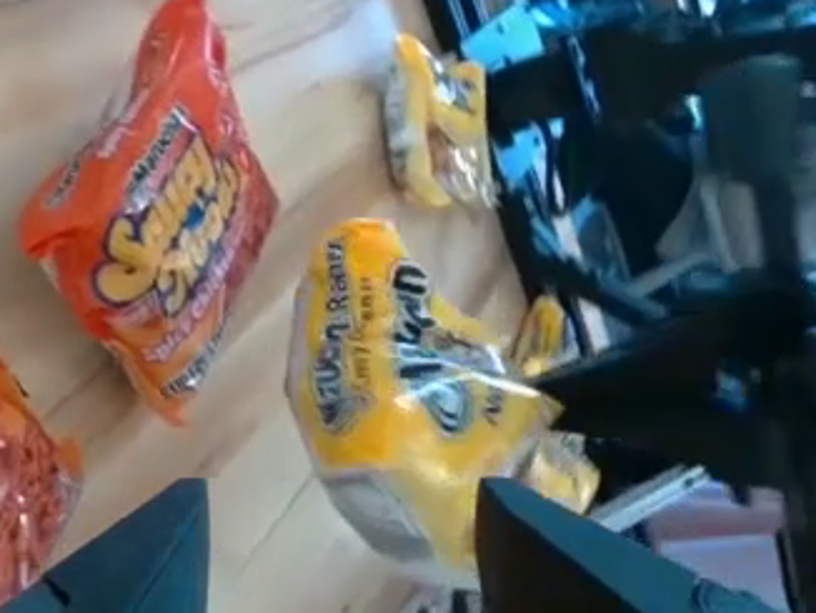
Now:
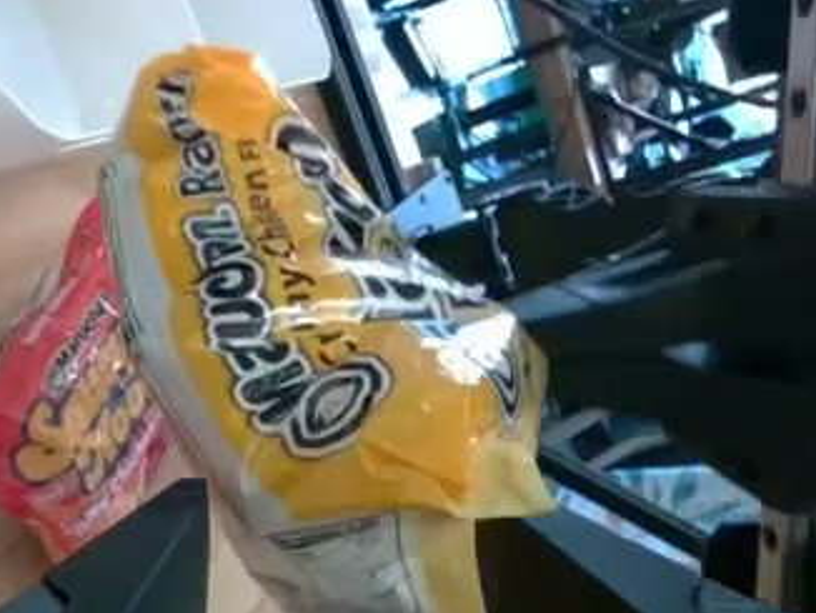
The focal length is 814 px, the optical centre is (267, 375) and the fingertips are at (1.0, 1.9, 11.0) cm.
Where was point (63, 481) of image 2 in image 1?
[145, 303]
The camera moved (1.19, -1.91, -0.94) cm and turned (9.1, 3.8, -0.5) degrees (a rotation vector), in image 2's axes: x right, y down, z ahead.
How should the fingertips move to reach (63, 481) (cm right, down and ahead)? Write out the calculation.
Same point in image 1: (145, 303)
Lens distortion: small
Without the rotation = (145, 303) rotated by (-9.1, -3.8, 0.5) degrees = (89, 431)
Shift in y = 431 - 481 = -50 px
Pixels from centre = 431 - 375 = 56 px
Depth = (focal length * move down - pixels from centre * move ahead) / shift = (814 * (-1.91) - 56 * (-0.94)) / (-50) = (-1554.74 - (-52.64)) / (-50) = -1502.1 / (-50) = 30.0 cm
Right of the camera = (x - centre x) * depth / focal length = (63 - 267) * 30.0 / 814 = -7.5 cm
Down from the camera = (y - centre y) * depth / focal length = (481 - 375) * 30.0 / 814 = 3.9 cm
Offset = (right, down, depth) - fingertips = (-7.5, 3.9, 30.0) - (1.0, 1.9, 11.0) = (-8.5, 2.0, 19.0) cm
Between the fingers? no
